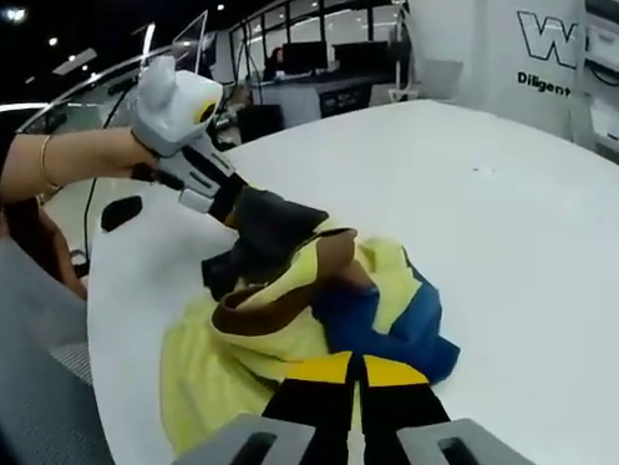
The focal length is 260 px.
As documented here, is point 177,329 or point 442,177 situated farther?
point 442,177

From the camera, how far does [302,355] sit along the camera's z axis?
0.423ft

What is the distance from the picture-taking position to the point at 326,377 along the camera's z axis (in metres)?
0.085

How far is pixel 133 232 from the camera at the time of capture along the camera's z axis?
359mm

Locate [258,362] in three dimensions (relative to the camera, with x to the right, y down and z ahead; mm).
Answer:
(-29, 69, 127)

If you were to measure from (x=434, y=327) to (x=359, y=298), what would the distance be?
52 mm

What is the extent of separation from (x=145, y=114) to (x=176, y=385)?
0.671 ft

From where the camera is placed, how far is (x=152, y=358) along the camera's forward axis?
18.1cm

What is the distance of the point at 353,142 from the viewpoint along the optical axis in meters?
0.515

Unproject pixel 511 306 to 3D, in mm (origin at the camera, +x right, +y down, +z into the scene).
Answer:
(166, 63, 166)

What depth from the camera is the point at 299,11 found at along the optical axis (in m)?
3.448

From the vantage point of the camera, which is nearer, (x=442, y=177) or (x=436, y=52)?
(x=442, y=177)

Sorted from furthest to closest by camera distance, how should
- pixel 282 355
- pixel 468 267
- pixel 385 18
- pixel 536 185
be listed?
pixel 385 18 > pixel 536 185 > pixel 468 267 > pixel 282 355

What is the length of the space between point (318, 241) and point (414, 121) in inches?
25.50

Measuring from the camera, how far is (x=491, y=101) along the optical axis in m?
1.800

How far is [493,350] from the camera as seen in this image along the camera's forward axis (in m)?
0.141

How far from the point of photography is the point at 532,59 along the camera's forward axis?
1.263 m

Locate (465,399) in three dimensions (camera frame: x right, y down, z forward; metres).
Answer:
(0.095, 0.109, 0.122)

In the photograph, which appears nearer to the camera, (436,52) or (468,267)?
(468,267)

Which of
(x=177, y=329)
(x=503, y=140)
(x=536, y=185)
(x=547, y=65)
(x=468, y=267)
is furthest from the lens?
(x=547, y=65)

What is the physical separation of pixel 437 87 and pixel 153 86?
2261 millimetres

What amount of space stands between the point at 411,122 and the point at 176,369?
2.340 ft

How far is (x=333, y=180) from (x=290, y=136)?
0.277 m
